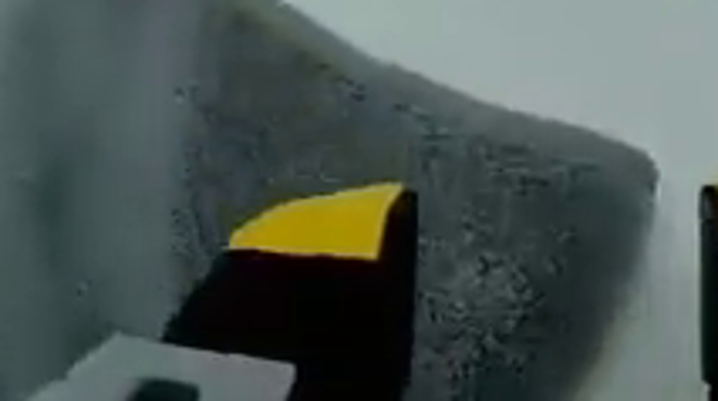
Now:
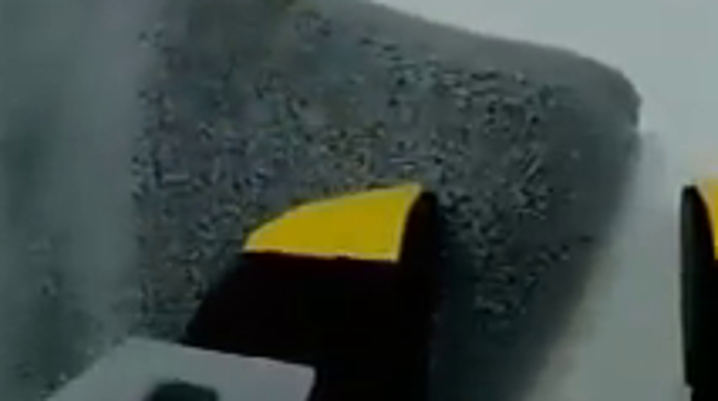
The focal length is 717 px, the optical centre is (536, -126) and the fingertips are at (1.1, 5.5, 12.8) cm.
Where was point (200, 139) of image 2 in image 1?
[239, 194]
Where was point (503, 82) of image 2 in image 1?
[533, 157]
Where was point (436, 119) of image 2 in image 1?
[468, 189]
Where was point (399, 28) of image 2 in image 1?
[432, 98]
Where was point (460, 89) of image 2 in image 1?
[491, 161]
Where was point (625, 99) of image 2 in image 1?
[646, 174]
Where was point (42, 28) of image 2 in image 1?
[70, 66]
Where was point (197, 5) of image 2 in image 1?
[229, 63]
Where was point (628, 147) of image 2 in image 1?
[646, 217]
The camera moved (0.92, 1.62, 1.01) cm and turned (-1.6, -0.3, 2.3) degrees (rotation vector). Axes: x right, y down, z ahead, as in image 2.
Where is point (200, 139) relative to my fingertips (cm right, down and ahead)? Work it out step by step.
Same point in image 1: (239, 194)
Lens distortion: large, but it has little effect on this depth
Without the rotation = (239, 194) rotated by (1.6, 0.3, -2.3) degrees = (259, 181)
Parallax in x = 259 - 200 = 59 px
Pixels from centre = 259 - 536 = -277 px
Depth = (focal length * move right - pixels from centre * move ahead) / parallax = (717 * 0.92 - (-277) * 1.01) / 59 = (659.64 - (-279.77)) / 59 = 939.41 / 59 = 15.9 cm
Right of the camera ≈ -8.6 cm
Down from the camera ≈ 6.8 cm
Offset = (right, down, depth) - fingertips = (-8.6, 6.8, 15.9) - (1.1, 5.5, 12.8) = (-9.7, 1.3, 3.1) cm
Between the fingers? no
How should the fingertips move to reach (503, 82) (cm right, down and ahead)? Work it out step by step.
Same point in image 1: (533, 157)
Lens distortion: too large to triangulate
Estimated depth ≈ 14.2 cm
Right of the camera ≈ -0.7 cm
Down from the camera ≈ 4.3 cm
Offset = (right, down, depth) - fingertips = (-0.7, 4.3, 14.2) - (1.1, 5.5, 12.8) = (-1.8, -1.2, 1.4) cm
Between the fingers? maybe
